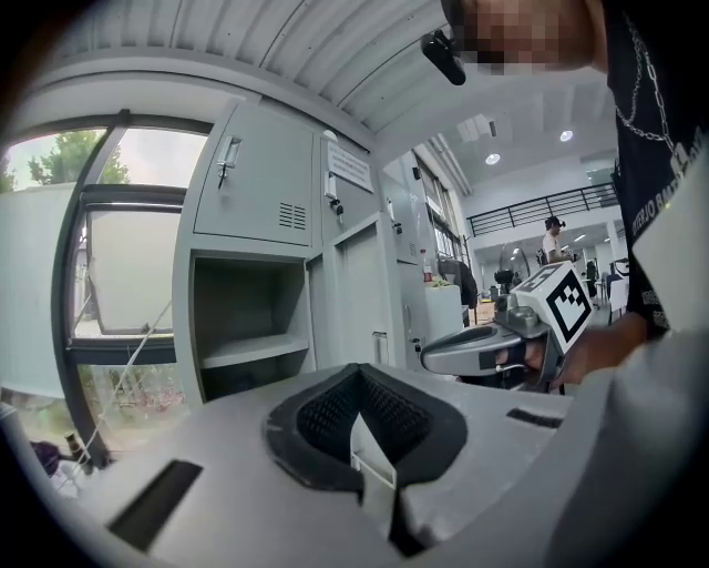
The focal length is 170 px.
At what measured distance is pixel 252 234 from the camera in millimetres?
302

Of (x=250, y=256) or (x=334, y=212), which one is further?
(x=334, y=212)

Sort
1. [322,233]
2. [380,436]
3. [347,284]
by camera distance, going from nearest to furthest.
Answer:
[380,436] < [347,284] < [322,233]

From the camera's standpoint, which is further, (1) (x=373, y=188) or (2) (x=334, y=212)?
(1) (x=373, y=188)

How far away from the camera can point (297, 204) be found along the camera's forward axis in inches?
14.95

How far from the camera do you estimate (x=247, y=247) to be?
0.964ft

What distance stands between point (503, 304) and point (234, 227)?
1.502 feet

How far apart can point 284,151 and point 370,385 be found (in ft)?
1.741

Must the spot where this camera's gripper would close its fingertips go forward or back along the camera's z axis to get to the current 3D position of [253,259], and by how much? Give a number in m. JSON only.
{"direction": "forward", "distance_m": 0.211}

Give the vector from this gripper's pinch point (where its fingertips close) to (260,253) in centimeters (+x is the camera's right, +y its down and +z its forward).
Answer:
(-20.3, -11.5, 20.4)

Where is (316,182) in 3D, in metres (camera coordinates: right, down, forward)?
(-0.112, -0.285, 0.425)

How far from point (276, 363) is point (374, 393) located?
65.8 cm

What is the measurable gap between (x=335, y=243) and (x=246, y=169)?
10.99 inches

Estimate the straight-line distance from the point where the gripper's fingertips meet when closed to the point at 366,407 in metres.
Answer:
0.031

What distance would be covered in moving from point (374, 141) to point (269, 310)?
1.827 m

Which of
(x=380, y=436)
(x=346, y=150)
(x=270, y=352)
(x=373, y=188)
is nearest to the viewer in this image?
(x=380, y=436)

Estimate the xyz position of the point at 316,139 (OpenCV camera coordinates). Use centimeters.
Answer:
(-12.8, -46.5, 43.4)

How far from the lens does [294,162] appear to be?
37.8 centimetres

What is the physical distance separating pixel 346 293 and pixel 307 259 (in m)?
0.160

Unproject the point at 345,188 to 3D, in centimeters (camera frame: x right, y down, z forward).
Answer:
(-3.6, -31.3, 50.6)

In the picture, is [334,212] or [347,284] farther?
[334,212]

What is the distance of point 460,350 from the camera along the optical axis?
150 millimetres

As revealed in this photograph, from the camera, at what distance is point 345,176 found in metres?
0.508

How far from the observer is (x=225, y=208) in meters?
0.265

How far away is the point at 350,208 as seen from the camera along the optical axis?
0.517 m

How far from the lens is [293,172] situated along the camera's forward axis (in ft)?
1.231

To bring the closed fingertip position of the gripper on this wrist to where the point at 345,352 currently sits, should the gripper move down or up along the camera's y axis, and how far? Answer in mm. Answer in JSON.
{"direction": "down", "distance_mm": 72}
